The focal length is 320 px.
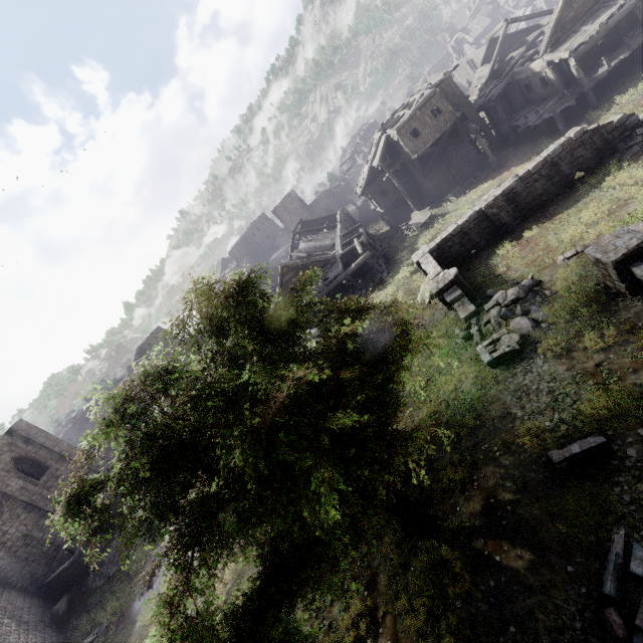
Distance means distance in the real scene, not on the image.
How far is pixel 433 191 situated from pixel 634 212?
74.4 feet

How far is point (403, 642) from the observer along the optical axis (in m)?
8.27

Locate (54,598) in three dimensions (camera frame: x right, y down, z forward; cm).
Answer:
(-1971, 2045, 2375)

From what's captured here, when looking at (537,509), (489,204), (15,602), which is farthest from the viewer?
(15,602)

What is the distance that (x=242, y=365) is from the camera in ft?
22.8

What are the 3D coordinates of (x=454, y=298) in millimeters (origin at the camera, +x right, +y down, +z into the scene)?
(6716, -1140, 16219)

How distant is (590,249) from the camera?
1135 cm

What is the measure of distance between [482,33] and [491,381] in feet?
340

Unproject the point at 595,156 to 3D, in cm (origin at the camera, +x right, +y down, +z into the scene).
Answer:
(1529, -923, 1795)

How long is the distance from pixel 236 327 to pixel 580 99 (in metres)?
33.8

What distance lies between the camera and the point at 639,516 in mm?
6984

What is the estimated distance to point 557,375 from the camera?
35.2 ft

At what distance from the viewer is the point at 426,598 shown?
842 cm

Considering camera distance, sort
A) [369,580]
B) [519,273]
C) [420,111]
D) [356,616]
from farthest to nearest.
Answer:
[420,111] > [519,273] > [369,580] > [356,616]

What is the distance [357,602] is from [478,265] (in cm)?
1747

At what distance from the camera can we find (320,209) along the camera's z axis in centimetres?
6153

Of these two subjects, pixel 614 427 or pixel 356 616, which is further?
pixel 356 616

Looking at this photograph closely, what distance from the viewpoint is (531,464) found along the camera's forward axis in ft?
29.9

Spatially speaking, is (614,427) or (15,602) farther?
(15,602)

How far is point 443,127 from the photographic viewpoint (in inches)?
1142

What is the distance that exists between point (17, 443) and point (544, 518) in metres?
39.3

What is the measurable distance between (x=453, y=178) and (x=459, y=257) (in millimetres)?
16697

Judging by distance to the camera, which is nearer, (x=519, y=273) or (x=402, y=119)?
(x=519, y=273)
